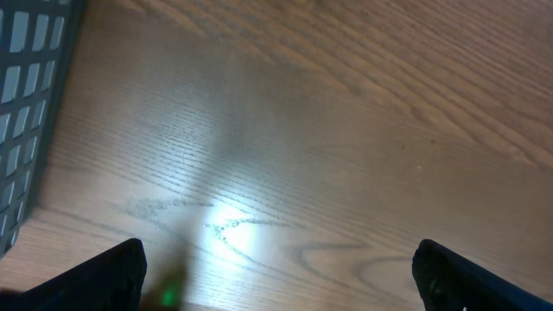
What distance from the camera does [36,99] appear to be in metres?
0.231

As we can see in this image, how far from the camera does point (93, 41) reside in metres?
0.271

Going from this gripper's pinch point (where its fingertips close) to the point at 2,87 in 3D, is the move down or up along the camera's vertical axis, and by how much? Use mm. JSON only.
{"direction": "up", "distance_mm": 79}

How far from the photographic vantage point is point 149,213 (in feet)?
1.120

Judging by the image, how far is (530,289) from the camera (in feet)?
1.507

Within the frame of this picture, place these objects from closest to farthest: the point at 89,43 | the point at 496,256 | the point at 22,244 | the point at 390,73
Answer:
the point at 89,43, the point at 390,73, the point at 22,244, the point at 496,256

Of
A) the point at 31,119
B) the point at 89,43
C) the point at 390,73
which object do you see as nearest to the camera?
the point at 31,119

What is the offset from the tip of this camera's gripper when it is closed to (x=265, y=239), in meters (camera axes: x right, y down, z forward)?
(-0.016, 0.077, 0.277)

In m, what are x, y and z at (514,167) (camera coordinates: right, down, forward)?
(0.317, 0.015, 0.372)

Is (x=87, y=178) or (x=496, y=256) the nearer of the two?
(x=87, y=178)

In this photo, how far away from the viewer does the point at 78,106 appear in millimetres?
291

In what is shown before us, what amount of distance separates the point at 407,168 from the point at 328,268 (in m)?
0.177

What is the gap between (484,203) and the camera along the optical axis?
0.389 m

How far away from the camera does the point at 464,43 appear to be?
1.014 feet

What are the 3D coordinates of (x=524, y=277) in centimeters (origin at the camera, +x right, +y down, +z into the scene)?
(39.7, 19.6, 44.8)

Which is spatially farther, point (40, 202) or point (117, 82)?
point (40, 202)

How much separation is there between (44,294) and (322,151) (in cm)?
29.7

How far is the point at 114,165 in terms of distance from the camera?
12.46 inches

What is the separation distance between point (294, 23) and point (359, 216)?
9.87 inches

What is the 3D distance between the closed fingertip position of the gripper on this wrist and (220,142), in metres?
0.239

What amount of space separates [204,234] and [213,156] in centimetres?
10.8

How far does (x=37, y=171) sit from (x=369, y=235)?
406mm

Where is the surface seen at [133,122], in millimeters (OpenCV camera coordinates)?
(-157, -37, 302)

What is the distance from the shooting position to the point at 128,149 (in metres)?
0.312

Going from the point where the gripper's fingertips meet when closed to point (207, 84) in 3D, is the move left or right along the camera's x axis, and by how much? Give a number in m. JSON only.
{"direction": "left", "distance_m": 0.074}

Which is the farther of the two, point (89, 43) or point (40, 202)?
point (40, 202)

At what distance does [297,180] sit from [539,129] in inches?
12.53
